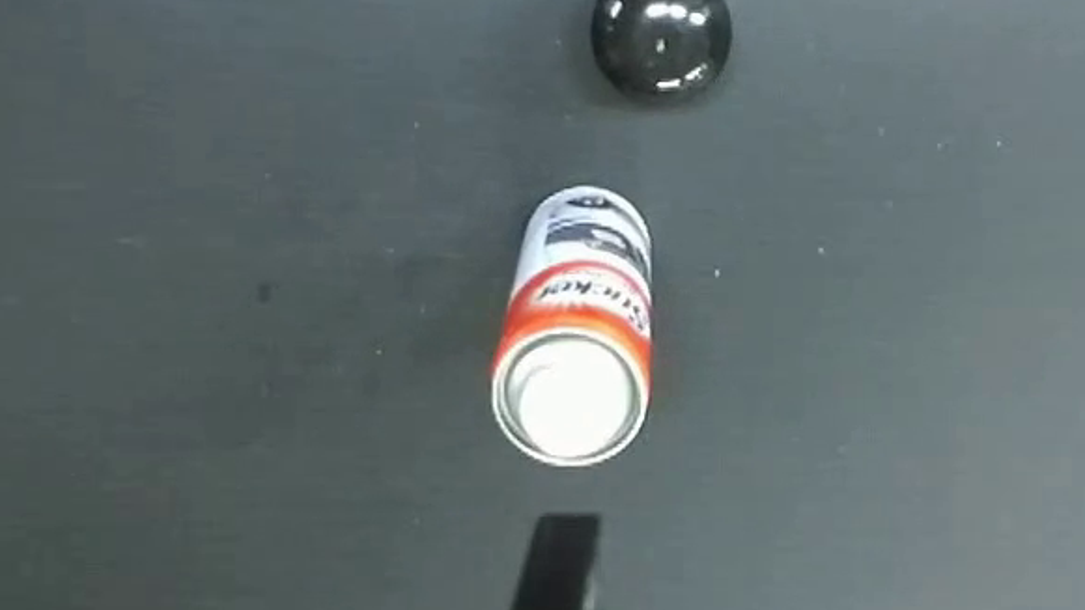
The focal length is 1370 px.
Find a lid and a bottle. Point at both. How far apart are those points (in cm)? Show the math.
Lid: at (662, 30), depth: about 49.3 cm
Bottle: at (581, 301), depth: about 46.0 cm
Difference across the image: about 10.4 cm
Depth difference = 49.3 - 46.0 = 3.3 cm
Distance = sqrt(difference across the image^2 + depth difference^2) = sqrt(10.4^2 + 3.3^2) = 10.9 cm
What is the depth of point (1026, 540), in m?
0.662
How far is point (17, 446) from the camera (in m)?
0.610
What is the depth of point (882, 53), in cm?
54.7
